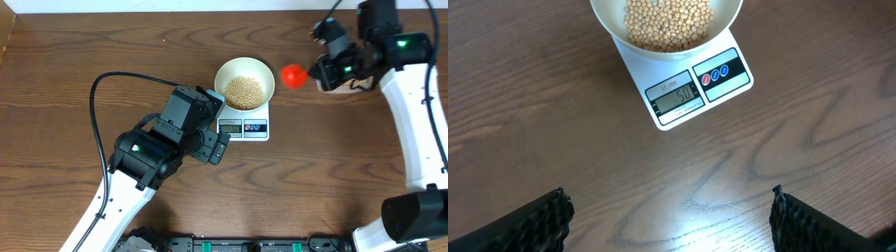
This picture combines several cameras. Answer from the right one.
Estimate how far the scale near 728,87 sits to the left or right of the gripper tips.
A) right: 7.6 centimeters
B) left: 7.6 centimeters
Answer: A) right: 7.6 centimeters
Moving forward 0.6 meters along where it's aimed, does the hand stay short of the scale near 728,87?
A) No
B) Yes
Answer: A) No
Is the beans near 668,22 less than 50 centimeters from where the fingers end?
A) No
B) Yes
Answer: B) Yes
